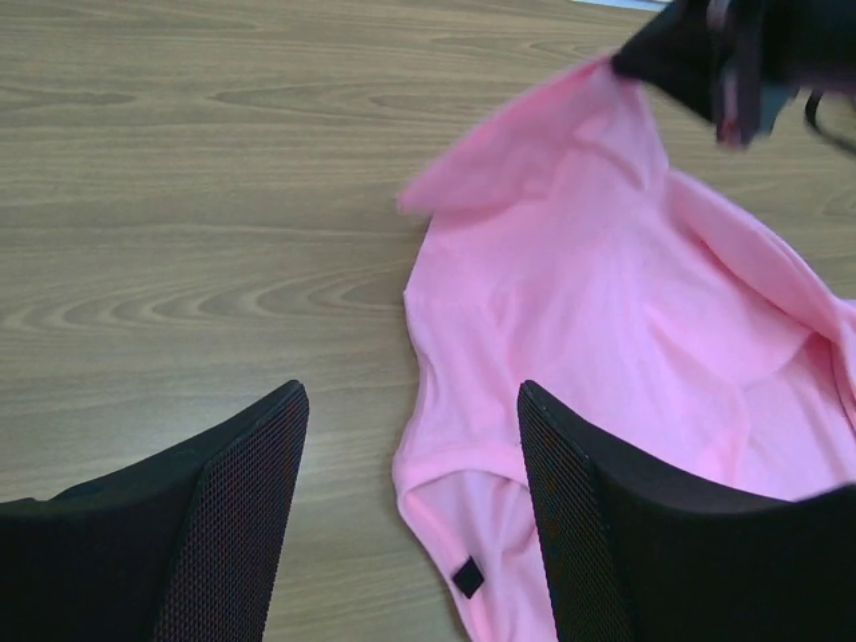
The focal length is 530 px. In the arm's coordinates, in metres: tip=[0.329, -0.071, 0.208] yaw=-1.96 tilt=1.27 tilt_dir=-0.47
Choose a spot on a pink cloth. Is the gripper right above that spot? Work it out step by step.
Pink cloth: pixel (581, 268)
Going straight down, the gripper lands at: (348, 465)
Error right in the picture ≈ 0.170 m
Error up in the picture ≈ 0.150 m
Picture right, in the arm's axes = (cos(yaw), sin(yaw)) = (cos(-1.96), sin(-1.96)) = (-0.379, -0.925)
Picture up, in the arm's axes = (-sin(yaw), cos(yaw)) = (0.925, -0.379)
Move = error right × picture right + error up × picture up = 0.170 × (-0.379, -0.925) + 0.150 × (0.925, -0.379) = (0.074, -0.214) m
New position = tip + move = (0.329, -0.071) + (0.074, -0.214) = (0.403, -0.285) m
Length of the move = √(0.074² + (-0.214)²) = 0.226 m
Lined up (within 0.02 m)? 0.226 ≥ 0.02, so no
